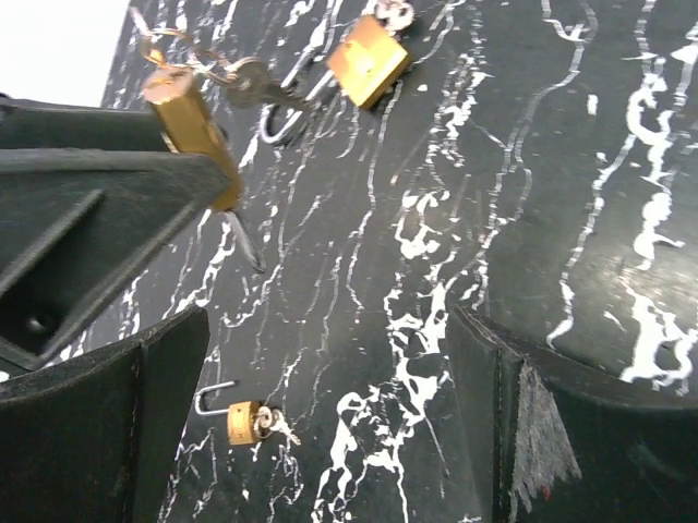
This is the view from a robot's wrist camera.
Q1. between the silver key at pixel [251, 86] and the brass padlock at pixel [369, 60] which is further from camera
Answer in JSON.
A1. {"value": "brass padlock"}

